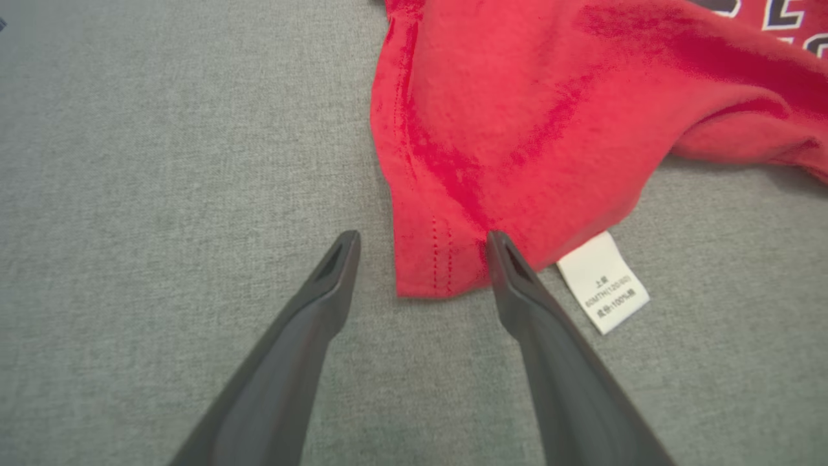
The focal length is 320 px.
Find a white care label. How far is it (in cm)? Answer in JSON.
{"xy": [599, 277], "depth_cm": 12.1}
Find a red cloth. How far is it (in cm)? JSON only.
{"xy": [541, 94], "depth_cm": 13.3}
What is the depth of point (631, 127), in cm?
13.1
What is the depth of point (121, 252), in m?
0.12
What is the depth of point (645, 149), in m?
0.13
